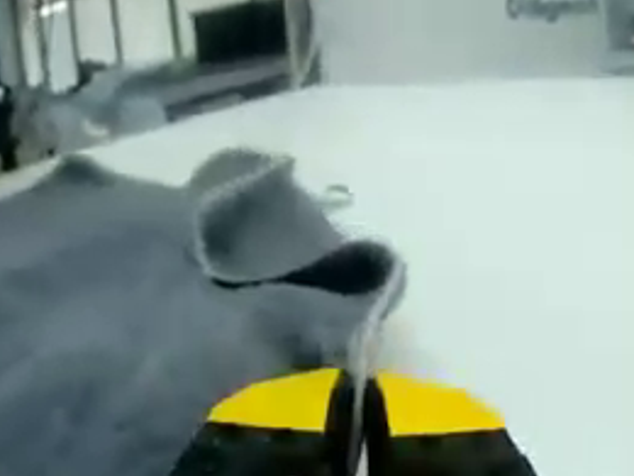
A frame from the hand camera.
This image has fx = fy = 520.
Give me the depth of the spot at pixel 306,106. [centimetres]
About 96.7 centimetres
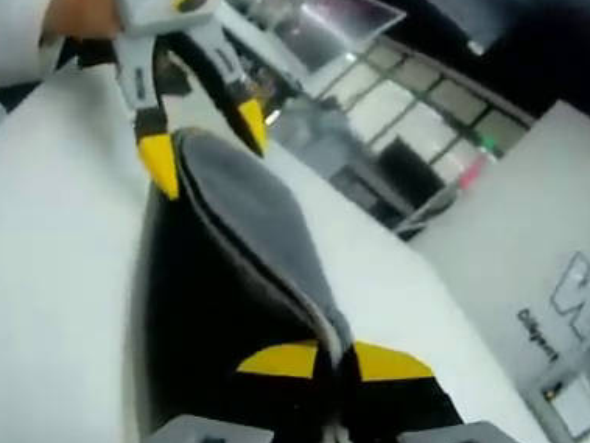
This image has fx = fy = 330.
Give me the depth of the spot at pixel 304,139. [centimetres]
About 246.5 centimetres
